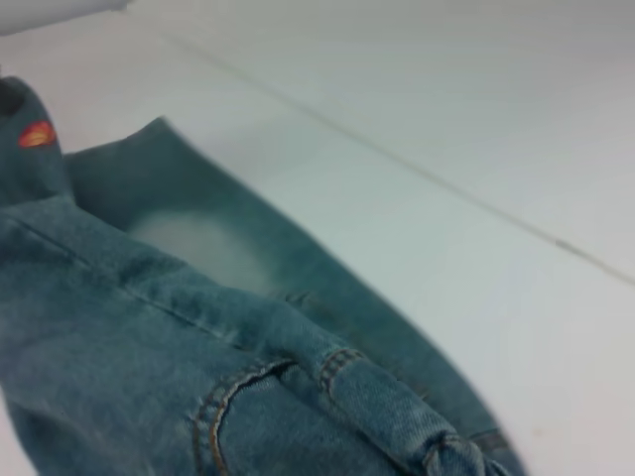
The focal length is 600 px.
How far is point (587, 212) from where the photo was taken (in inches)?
18.04

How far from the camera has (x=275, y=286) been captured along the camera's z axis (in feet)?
1.313

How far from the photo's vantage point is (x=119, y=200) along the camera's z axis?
0.481 meters

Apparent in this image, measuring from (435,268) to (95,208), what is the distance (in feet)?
0.869

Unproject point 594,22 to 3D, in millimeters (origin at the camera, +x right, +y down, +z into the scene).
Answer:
(336, -270, 754)

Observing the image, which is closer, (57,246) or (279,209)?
(57,246)

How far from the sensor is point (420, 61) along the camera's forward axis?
0.680 metres

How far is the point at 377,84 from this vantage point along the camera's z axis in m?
0.640

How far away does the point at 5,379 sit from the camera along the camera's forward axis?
316 mm

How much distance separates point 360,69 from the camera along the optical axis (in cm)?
67.1

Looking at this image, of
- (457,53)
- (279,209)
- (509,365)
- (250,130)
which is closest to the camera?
(509,365)

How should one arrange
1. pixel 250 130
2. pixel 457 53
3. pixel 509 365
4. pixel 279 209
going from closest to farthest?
pixel 509 365 → pixel 279 209 → pixel 250 130 → pixel 457 53

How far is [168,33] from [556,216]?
0.549 m

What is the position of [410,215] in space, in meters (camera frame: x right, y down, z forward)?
(0.066, -0.018, 0.460)

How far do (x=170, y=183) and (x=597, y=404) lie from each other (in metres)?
0.351

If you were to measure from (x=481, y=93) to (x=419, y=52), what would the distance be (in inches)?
4.81

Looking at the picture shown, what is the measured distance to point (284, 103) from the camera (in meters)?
0.613

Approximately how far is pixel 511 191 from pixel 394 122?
14.5 centimetres

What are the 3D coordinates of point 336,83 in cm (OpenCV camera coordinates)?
(1.4, -16.7, 64.6)

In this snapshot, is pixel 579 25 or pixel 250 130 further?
pixel 579 25

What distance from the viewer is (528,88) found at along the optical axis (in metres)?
0.620

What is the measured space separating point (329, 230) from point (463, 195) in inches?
4.53

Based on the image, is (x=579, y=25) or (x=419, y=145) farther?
(x=579, y=25)
